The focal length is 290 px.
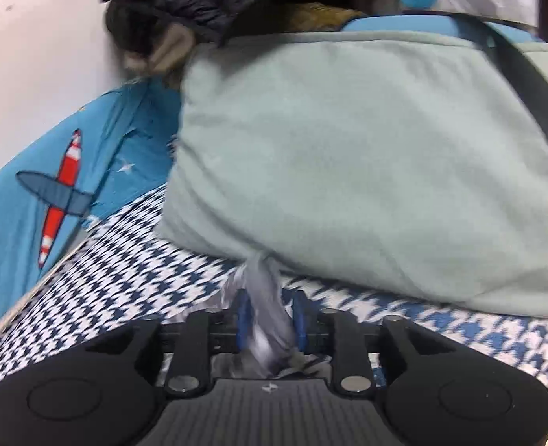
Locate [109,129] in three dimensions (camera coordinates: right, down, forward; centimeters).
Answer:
(-25.5, -14.6, 39.0)

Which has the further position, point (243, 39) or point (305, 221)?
point (243, 39)

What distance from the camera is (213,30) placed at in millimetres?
233

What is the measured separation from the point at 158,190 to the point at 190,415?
0.421 metres

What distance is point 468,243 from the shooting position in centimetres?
14.7

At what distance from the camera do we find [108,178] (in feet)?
1.284

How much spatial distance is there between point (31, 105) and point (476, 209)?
0.592 m

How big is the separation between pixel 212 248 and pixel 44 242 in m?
0.279

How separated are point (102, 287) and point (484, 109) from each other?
37.3cm

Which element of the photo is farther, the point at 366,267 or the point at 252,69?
the point at 252,69

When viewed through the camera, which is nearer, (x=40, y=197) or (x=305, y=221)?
(x=305, y=221)

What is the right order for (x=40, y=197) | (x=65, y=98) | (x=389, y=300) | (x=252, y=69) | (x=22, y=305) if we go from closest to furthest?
1. (x=389, y=300)
2. (x=252, y=69)
3. (x=22, y=305)
4. (x=40, y=197)
5. (x=65, y=98)

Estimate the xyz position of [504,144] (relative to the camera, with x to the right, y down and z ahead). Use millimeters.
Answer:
(150, -52, 142)

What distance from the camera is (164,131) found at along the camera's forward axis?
1.480 ft

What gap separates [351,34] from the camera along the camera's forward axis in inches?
8.35

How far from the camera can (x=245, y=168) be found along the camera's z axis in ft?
0.721

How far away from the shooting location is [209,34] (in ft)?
0.775

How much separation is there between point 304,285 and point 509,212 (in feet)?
0.498

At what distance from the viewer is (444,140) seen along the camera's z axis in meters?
0.162

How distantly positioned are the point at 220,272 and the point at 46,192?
0.300 m

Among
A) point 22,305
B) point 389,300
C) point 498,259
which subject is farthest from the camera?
point 22,305

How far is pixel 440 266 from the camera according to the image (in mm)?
154

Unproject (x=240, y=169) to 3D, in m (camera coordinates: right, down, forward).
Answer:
(-0.025, -0.041, 0.221)
